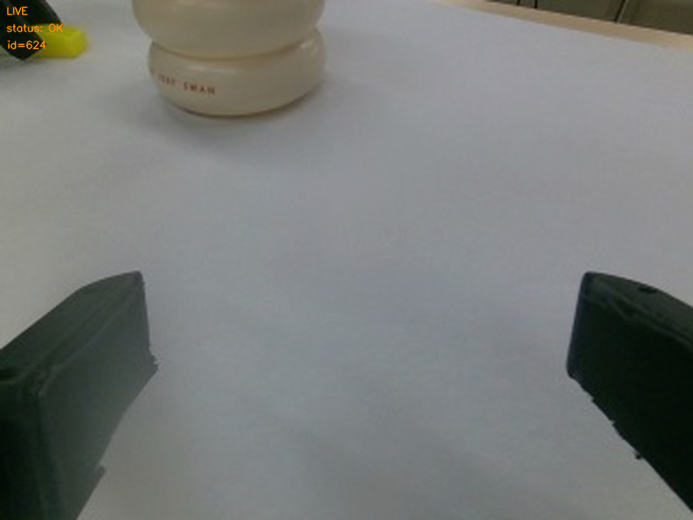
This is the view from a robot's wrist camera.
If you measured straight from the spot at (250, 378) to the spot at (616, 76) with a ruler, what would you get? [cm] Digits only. 28.7
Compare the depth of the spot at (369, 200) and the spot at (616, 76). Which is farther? spot at (616, 76)
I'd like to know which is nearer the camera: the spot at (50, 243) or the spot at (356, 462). spot at (356, 462)
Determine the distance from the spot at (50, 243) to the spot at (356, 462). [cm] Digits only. 14.8
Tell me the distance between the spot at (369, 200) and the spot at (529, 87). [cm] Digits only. 14.7
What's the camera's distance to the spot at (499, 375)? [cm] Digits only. 14.5
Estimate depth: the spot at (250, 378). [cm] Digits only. 14.2
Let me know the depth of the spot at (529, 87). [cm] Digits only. 28.4
